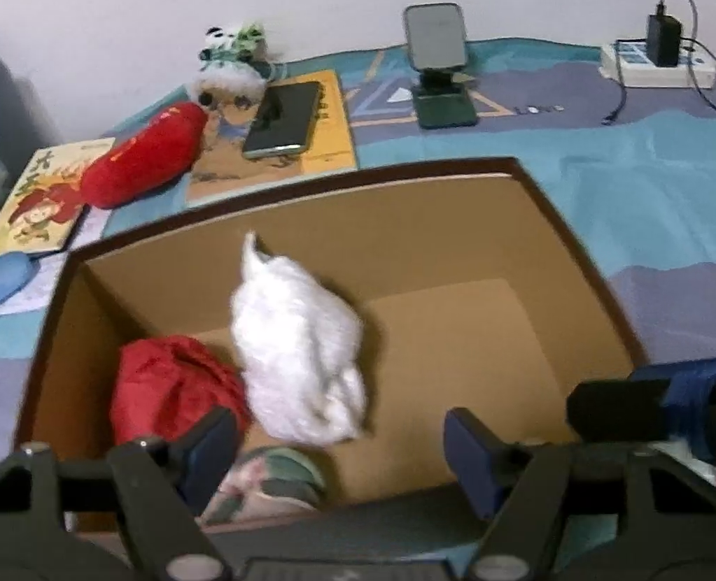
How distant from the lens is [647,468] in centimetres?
7.9

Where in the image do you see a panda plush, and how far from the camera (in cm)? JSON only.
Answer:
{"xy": [232, 57], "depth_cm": 58.5}

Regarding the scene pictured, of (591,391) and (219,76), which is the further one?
(219,76)

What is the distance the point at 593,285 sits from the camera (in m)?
0.249

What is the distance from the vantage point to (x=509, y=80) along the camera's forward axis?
612 millimetres

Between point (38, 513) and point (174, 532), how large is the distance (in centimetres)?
2.2

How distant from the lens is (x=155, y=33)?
1.968 feet

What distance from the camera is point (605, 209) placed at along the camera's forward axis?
43.0 cm

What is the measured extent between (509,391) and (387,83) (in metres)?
0.462

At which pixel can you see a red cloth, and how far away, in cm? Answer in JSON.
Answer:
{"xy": [172, 386], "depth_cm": 29.1}

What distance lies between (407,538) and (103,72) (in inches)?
27.59

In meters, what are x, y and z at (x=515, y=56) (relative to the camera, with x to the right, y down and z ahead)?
(0.216, -0.319, 0.639)

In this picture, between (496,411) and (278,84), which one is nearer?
(496,411)

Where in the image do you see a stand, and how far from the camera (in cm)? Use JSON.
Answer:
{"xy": [436, 61], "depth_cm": 54.1}

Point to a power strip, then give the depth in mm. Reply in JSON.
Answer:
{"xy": [666, 77], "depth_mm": 556}

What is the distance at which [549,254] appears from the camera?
29.9 cm

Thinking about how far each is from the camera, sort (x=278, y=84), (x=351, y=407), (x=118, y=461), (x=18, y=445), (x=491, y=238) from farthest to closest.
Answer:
1. (x=278, y=84)
2. (x=491, y=238)
3. (x=351, y=407)
4. (x=18, y=445)
5. (x=118, y=461)

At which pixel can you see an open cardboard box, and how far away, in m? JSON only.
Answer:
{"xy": [521, 234], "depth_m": 0.341}

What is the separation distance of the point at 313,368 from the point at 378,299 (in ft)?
0.393

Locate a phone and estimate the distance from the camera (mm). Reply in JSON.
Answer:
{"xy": [281, 120], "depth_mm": 569}

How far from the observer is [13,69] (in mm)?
597

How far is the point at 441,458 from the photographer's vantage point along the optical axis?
11.92 inches

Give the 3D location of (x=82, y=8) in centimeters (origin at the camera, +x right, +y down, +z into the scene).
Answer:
(-36.8, -37.9, 55.4)
